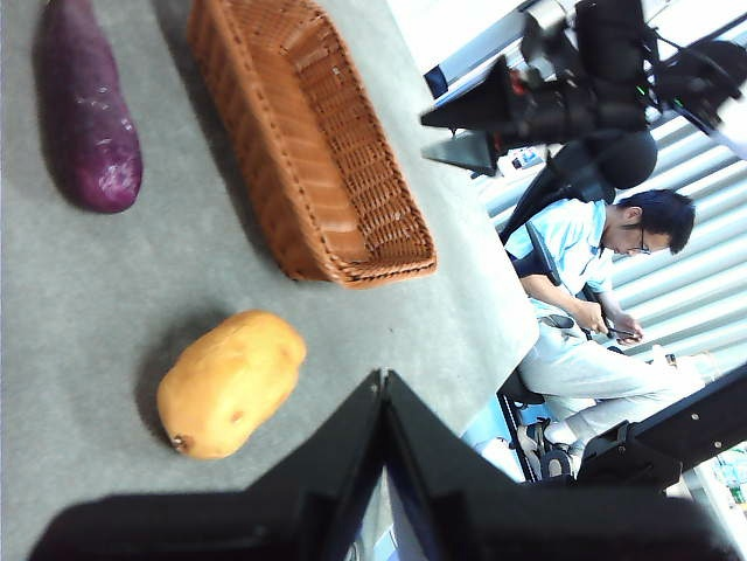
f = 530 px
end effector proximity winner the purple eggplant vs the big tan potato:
big tan potato
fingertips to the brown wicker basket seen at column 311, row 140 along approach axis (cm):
42.0
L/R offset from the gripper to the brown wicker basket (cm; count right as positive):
-7.0
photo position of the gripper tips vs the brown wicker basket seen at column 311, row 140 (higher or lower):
lower
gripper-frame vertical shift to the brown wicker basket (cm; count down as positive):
-1.9
